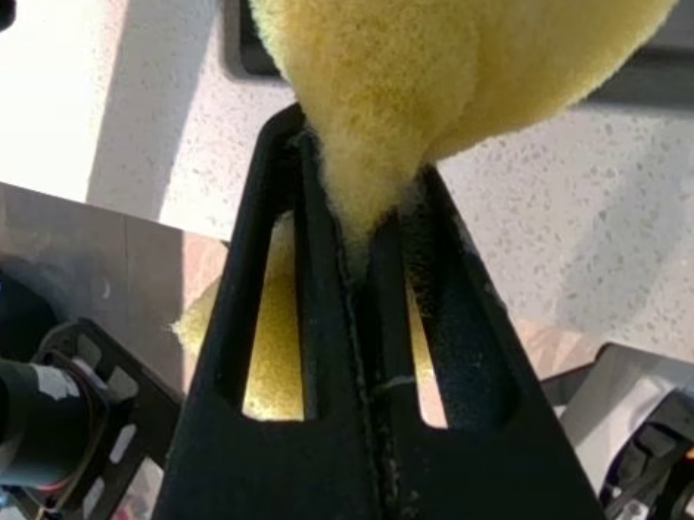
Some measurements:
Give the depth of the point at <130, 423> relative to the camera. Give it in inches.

26.8 inches

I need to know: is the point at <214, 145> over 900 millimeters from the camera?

no

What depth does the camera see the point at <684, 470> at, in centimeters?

111.7 centimeters

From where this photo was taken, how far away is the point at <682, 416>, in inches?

43.2 inches

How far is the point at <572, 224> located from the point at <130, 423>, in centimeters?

38.5 centimeters

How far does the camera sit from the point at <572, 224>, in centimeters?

42.4 centimeters

